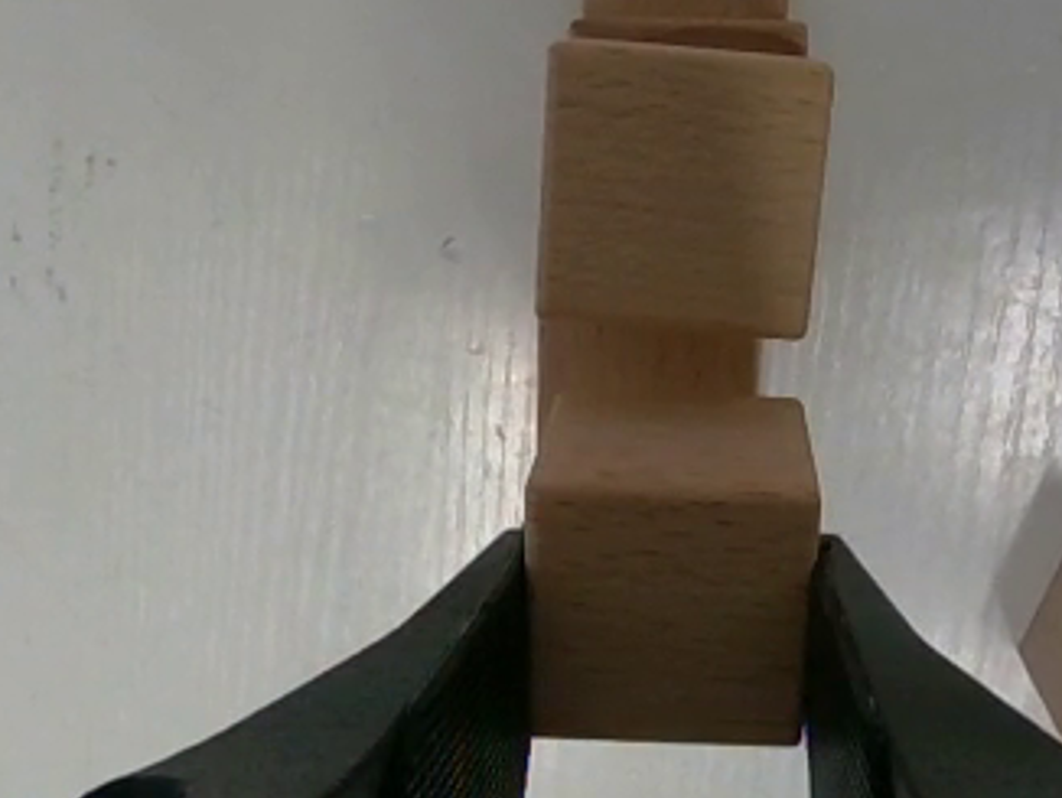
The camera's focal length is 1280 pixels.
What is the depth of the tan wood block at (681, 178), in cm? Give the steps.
Actual size ≈ 2.9 cm
Edge pixels: (669, 325), (693, 49)
Apparent size = √((693 − 669)² + (325 − 49)²) = 277 px
Distance from the camera = focal length × actual size / apparent size = 1280 × 2.9 / 277 = 13.4 cm
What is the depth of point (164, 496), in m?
0.221
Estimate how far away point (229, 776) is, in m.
0.078
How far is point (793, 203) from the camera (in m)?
0.135
